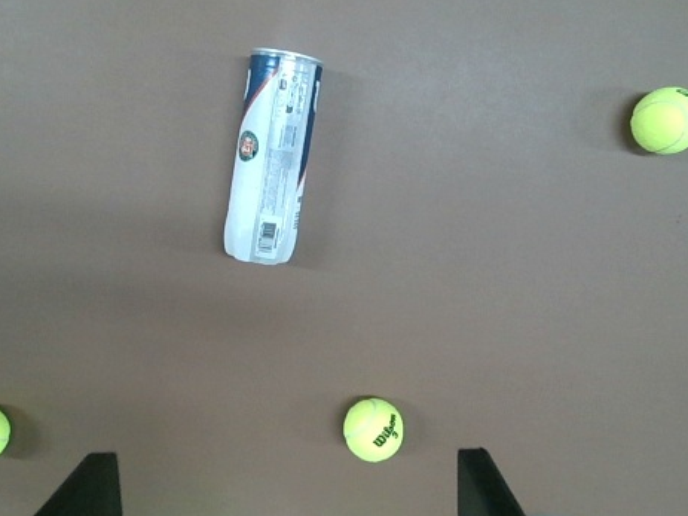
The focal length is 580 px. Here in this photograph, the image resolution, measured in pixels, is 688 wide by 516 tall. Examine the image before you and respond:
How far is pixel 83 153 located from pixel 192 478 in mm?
408

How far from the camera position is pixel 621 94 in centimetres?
62.1

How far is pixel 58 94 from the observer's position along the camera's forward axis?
0.608 metres

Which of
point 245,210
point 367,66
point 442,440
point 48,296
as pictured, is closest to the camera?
point 245,210

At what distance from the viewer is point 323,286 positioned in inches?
25.96

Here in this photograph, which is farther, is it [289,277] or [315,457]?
[315,457]

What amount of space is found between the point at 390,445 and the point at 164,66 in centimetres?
48.0

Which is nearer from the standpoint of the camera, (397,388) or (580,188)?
(580,188)

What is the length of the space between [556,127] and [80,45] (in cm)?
51.9

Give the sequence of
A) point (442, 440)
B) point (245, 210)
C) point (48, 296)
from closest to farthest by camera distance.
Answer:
point (245, 210) < point (48, 296) < point (442, 440)

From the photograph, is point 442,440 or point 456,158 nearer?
point 456,158

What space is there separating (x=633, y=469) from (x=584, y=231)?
307 millimetres

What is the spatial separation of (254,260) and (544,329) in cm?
34.5

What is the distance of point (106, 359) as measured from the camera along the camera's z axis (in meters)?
0.672

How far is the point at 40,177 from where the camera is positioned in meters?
0.626

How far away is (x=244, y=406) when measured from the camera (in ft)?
2.258

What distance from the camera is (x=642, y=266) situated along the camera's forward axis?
0.660m

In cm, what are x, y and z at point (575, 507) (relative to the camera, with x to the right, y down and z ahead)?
(28.8, 31.0, 72.3)

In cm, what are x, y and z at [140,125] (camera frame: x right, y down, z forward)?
(-22.2, -14.4, 61.8)

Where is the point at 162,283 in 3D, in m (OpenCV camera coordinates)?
(-0.208, 0.029, 0.654)

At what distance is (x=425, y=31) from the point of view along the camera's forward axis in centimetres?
60.5

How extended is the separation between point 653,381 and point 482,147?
0.347m

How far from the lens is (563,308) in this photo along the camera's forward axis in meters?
0.669
